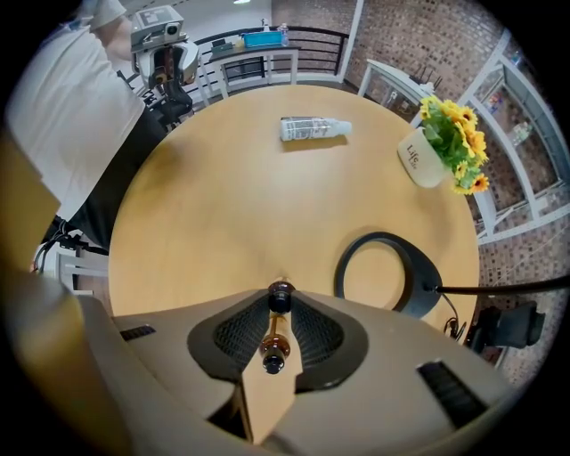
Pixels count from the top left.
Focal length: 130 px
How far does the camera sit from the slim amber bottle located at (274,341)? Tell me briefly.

Along the camera's viewing axis, the slim amber bottle located at (274,341) is 11.6 centimetres out.

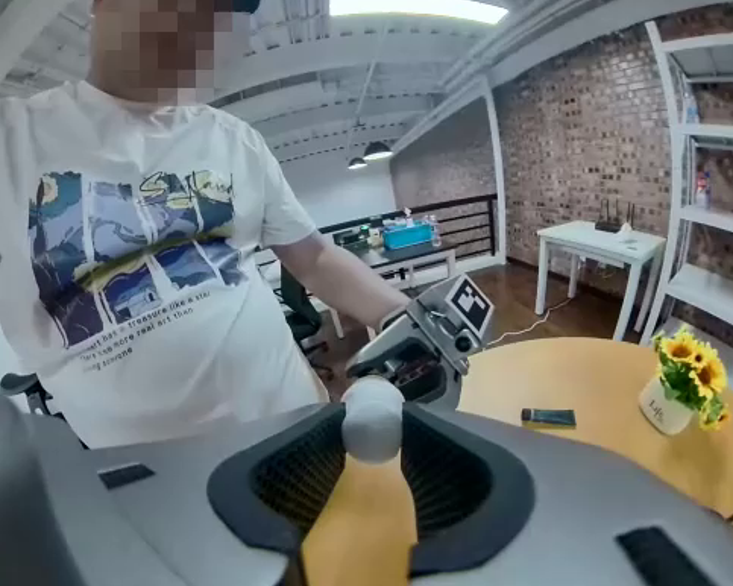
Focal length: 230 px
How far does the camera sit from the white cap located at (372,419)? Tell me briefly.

Along the camera's viewing axis, the white cap located at (372,419) is 10.1 centimetres out.

